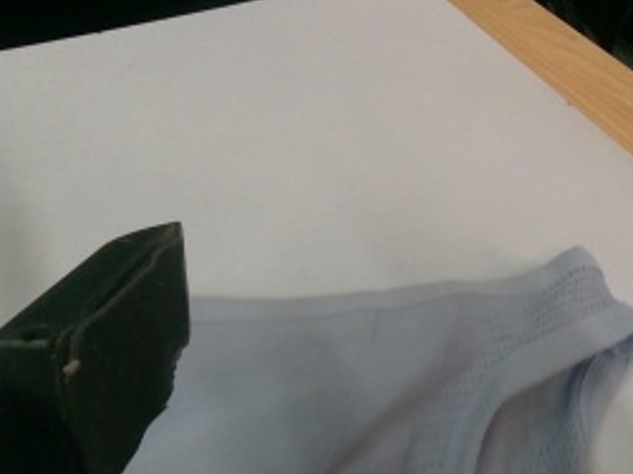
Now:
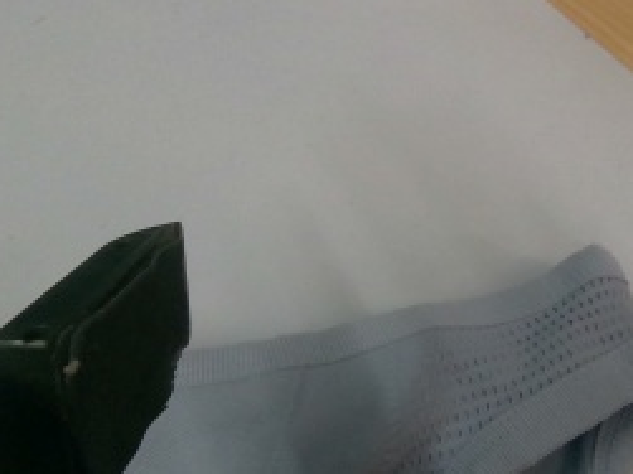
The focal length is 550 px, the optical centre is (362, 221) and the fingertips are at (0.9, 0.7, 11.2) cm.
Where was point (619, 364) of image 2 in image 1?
[596, 324]
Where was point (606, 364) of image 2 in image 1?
[587, 323]
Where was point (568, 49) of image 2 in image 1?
[553, 112]
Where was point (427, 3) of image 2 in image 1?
[440, 71]
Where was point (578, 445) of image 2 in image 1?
[568, 386]
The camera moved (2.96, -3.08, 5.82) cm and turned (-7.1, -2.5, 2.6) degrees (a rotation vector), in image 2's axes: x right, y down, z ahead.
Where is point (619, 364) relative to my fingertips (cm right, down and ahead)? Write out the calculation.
In image 1: (596, 324)
Lens distortion: small
Corrected for the turn = (596, 324) rotated by (7.1, 2.5, -2.6) degrees = (624, 245)
Shift in y = 245 - 364 = -119 px
Pixels from centre = 245 - 221 = 24 px
Depth = (focal length · move down - pixels from centre · move ahead) / shift = (550 · (-3.08) - 24 · 5.82) / (-119) = (-1694 - 139.68) / (-119) = -1833.68 / (-119) = 15.4 cm
Right of the camera = (x - centre x) · depth / focal length = (619 - 362) · 15.4 / 550 = 7.2 cm
Down from the camera = (y - centre y) · depth / focal length = (364 - 221) · 15.4 / 550 = 4.0 cm
Offset = (right, down, depth) - fingertips = (7.2, 4.0, 15.4) - (0.9, 0.7, 11.2) = (6.3, 3.3, 4.2) cm
Between the fingers? no
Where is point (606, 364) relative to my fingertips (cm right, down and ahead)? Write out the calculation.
In image 1: (587, 323)
Lens distortion: small
Corrected for the turn = (587, 323) rotated by (7.1, 2.5, -2.6) degrees = (615, 244)
Shift in y = 244 - 364 = -120 px
Pixels from centre = 244 - 221 = 23 px
Depth = (focal length · move down - pixels from centre · move ahead) / shift = (550 · (-3.08) - 23 · 5.82) / (-120) = (-1694 - 133.86) / (-120) = -1827.86 / (-120) = 15.2 cm
Right of the camera = (x - centre x) · depth / focal length = (606 - 362) · 15.2 / 550 = 6.7 cm
Down from the camera = (y - centre y) · depth / focal length = (364 - 221) · 15.2 / 550 = 4.0 cm
Offset = (right, down, depth) - fingertips = (6.7, 4.0, 15.2) - (0.9, 0.7, 11.2) = (5.8, 3.3, 4.0) cm
Between the fingers? no
